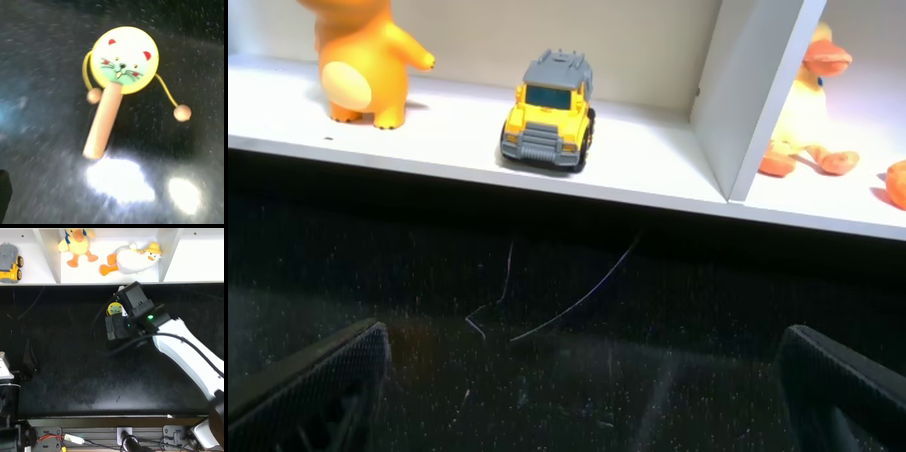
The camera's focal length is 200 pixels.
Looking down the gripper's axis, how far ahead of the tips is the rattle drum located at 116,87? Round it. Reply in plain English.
I'd say 6 cm.

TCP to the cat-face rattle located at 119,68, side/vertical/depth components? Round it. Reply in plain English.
Go 1 cm right, 4 cm up and 7 cm forward.

